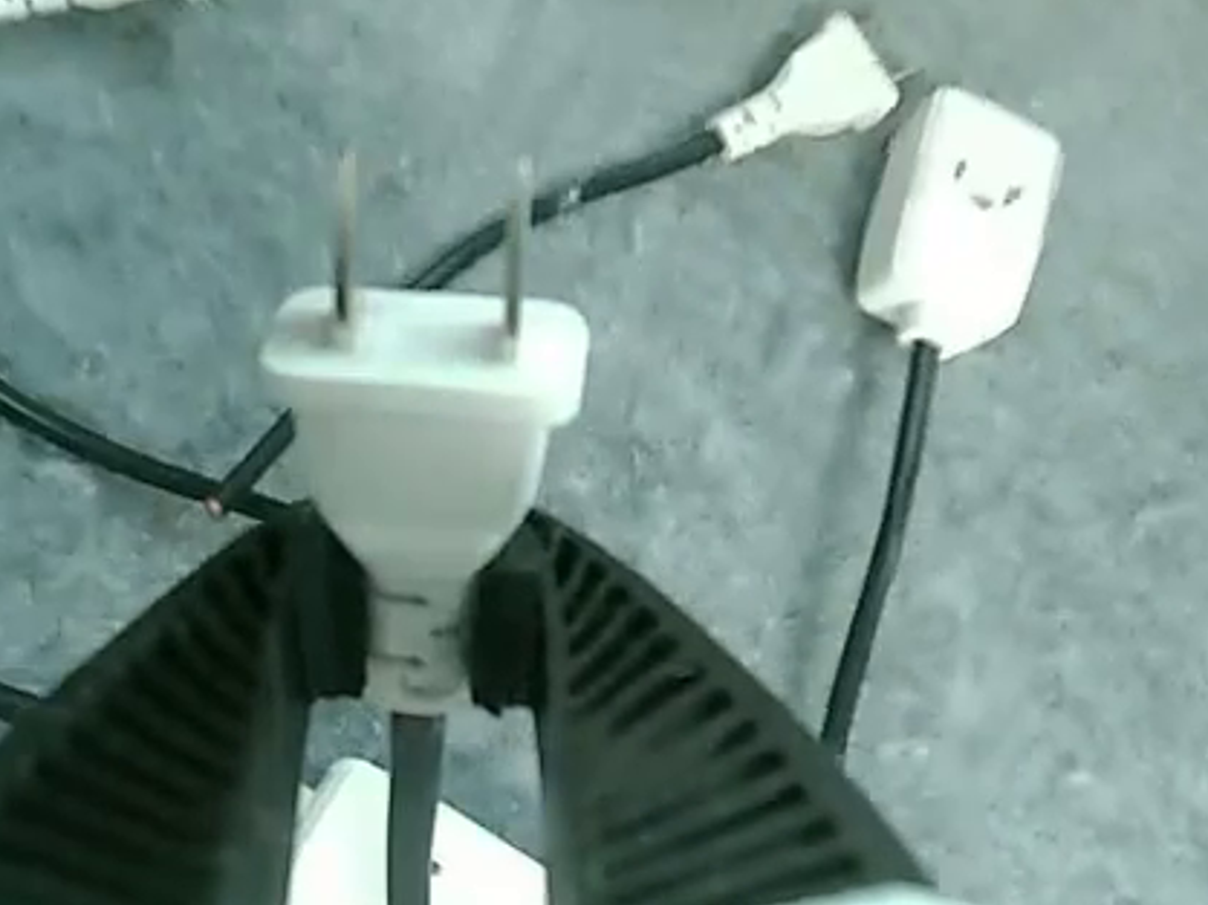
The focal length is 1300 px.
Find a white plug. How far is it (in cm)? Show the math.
Position in the image: (975, 174)
Edge pixels: (877, 199), (1037, 249)
Span in the image = √((1037 − 877)² + (249 − 199)²) = 168 px
Actual span ≈ 3.2 cm
Distance from the camera = focal length × actual span ÷ span in the image = 1300 × 3.2 ÷ 168 = 24.8 cm
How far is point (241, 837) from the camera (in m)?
0.088
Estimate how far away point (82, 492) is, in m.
0.220
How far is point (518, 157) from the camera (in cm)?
26.0
